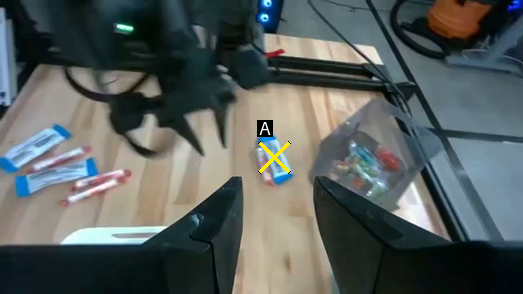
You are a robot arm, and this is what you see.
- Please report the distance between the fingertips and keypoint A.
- ~341mm
